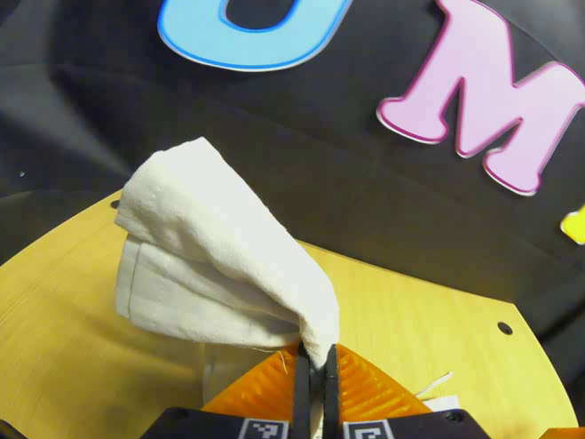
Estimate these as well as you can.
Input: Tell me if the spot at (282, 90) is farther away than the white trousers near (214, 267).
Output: yes
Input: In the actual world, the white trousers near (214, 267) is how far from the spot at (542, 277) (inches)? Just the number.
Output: 34.2
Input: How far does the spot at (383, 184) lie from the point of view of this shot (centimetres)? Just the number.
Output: 45.4
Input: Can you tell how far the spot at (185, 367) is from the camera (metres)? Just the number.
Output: 0.282
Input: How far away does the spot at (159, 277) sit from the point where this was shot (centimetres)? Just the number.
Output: 12.2
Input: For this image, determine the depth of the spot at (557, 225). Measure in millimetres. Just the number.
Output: 431
